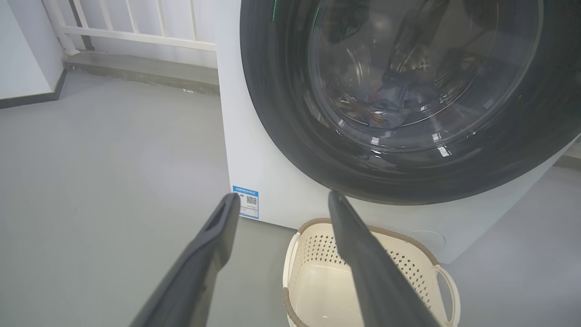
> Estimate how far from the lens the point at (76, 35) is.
~1145 mm
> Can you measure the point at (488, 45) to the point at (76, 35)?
~1763 mm
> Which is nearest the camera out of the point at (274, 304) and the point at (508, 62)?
The point at (508, 62)
